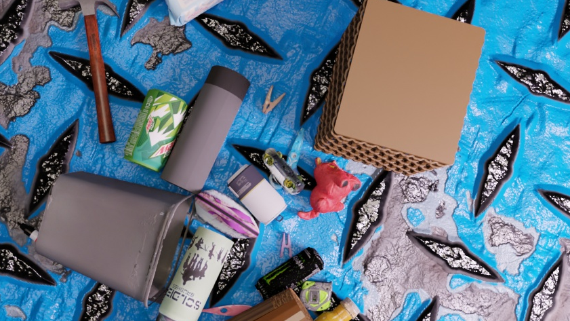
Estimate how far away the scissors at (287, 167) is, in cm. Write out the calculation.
Edge pixels: (298, 132), (299, 192)
Real size across the line of sight ≈ 12.1 cm
Size in pixels = sqrt((299 - 298)^2 + (192 - 132)^2) = 60 px
Focal length ≈ 620 px
Depth = focal length * real size / size in pixels = 620 * 12.1 / 60 = 125.0 cm
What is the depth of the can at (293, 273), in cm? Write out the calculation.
Edge pixels: (259, 292), (319, 255)
Real size across the line of sight ≈ 13.8 cm
Size in pixels = sqrt((319 - 259)^2 + (292 - 255)^2) = 70 px
Depth = focal length * real size / size in pixels = 620 * 13.8 / 70 = 122.2 cm
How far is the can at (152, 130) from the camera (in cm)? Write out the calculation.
Edge pixels: (170, 93), (141, 165)
Real size across the line of sight ≈ 14.9 cm
Size in pixels = sqrt((170 - 141)^2 + (165 - 93)^2) = 78 px
Depth = focal length * real size / size in pixels = 620 * 14.9 / 78 = 118.4 cm
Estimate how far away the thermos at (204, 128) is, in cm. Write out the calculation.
Edge pixels: (234, 70), (179, 187)
Real size across the line of sight ≈ 24.8 cm
Size in pixels = sqrt((234 - 179)^2 + (187 - 70)^2) = 129 px
Depth = focal length * real size / size in pixels = 620 * 24.8 / 129 = 119.2 cm
